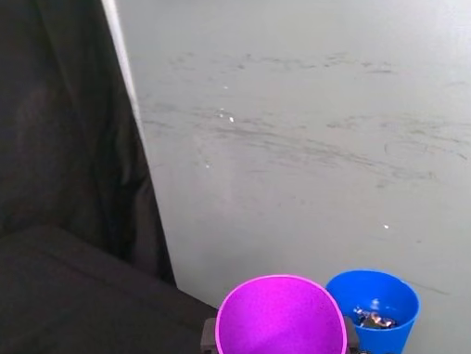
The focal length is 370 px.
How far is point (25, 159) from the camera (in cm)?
71.2
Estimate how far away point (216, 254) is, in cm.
92.6
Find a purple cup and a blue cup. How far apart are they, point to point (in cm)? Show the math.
Purple cup: pixel (280, 329), depth ~ 17.1 cm
Blue cup: pixel (366, 290), depth ~ 28.3 cm
Offset in the image plane ~ 7.6 cm
Depth offset = 28.3 - 17.1 = 11.2 cm
Total distance = sqrt(offset in the image plane**2 + depth offset**2) = sqrt(7.6**2 + 11.2**2) = 13.5 cm
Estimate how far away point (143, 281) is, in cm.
56.7
